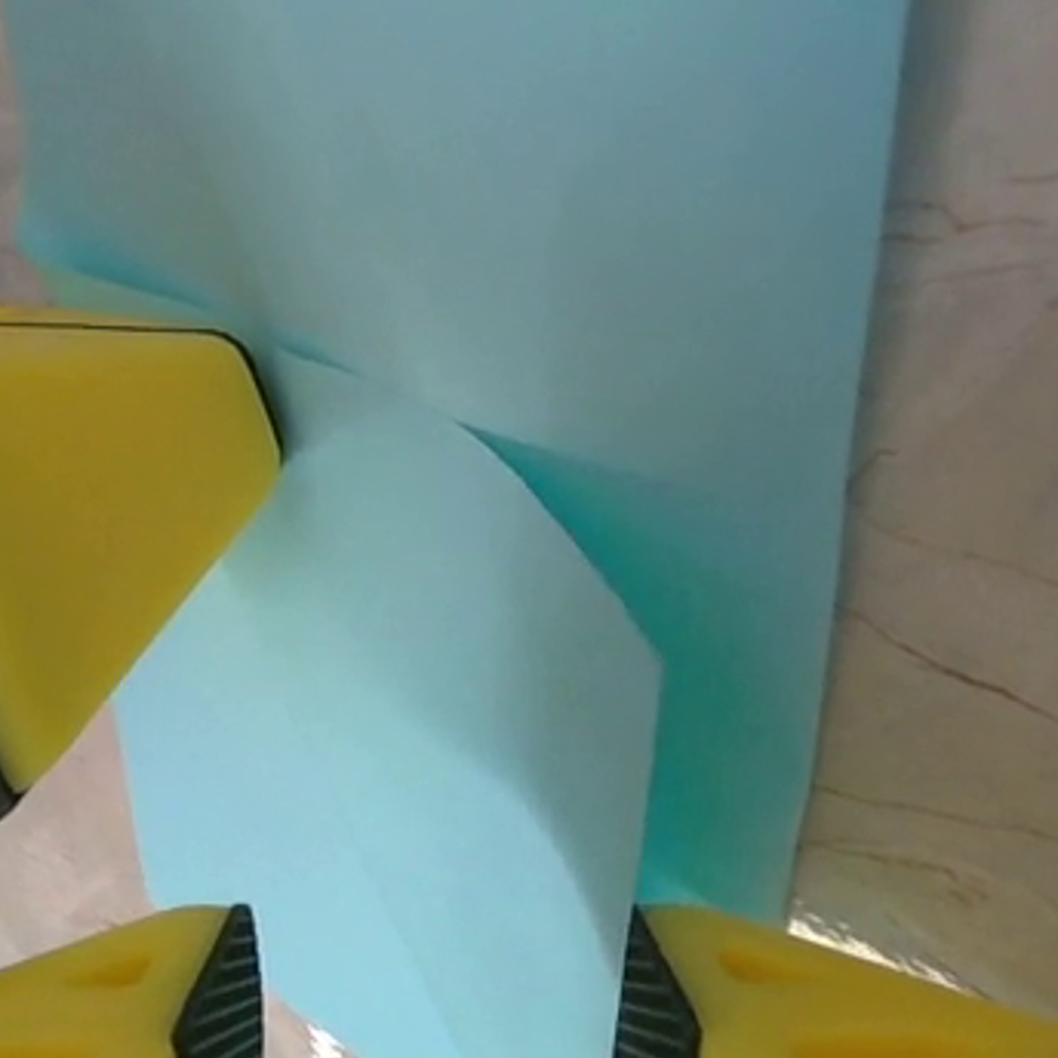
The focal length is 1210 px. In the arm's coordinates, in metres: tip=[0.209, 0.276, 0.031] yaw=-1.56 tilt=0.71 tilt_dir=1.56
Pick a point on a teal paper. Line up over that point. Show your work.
Teal paper: pixel (478, 81)
Spot straight below the gripper: (584, 826)
Error right in the image: about -0.012 m
Error up in the image: about 0.061 m
Image right, in the arm's axes = (cos(yaw), sin(yaw)) = (cos(-1.56), sin(-1.56)) = (0.011, -1.000)
Image up, in the arm's axes = (-sin(yaw), cos(yaw)) = (1.000, 0.011)
Move = error right * image right + error up * image up = -0.012 * (0.011, -1.000) + 0.061 * (1.000, 0.011) = (0.061, 0.013) m
New position = tip + move = (0.209, 0.276) + (0.061, 0.013) = (0.270, 0.289) m
Distance to move = sqrt(0.061^2 + 0.013^2) = 0.062 m
Lined up before moving (within 0.02 m)? 0.062 >= 0.02, so no
